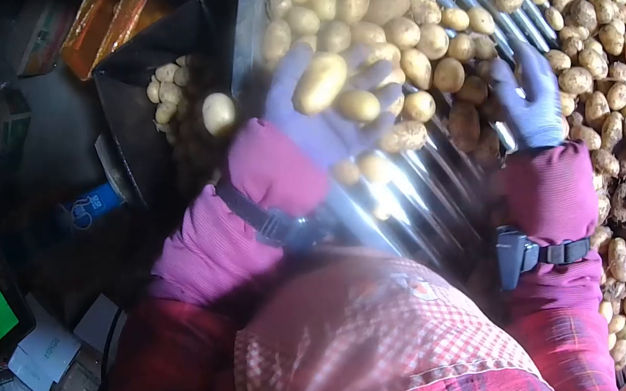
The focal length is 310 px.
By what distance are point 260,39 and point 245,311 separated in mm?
299

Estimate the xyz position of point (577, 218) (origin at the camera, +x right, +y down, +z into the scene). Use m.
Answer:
(0.249, 0.028, 0.219)

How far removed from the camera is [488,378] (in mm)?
115

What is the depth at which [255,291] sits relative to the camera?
281 millimetres

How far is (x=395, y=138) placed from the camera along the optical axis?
35.2 centimetres

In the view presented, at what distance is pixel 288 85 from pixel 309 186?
93mm

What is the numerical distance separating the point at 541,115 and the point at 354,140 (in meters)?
0.189

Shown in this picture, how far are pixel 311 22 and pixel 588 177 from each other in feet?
1.148

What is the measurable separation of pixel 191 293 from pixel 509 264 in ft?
1.001

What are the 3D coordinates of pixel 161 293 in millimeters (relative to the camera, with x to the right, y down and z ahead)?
(-141, 91, 254)

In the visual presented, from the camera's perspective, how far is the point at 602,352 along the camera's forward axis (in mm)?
153

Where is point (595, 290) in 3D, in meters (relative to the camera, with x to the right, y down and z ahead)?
(0.287, 0.110, 0.216)

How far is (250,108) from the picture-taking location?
0.341 metres

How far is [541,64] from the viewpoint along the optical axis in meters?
0.242

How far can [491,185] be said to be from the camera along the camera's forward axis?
390 millimetres

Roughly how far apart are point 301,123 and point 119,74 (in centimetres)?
50.3

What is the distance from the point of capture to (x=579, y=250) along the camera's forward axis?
0.735 ft

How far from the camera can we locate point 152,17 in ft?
2.489
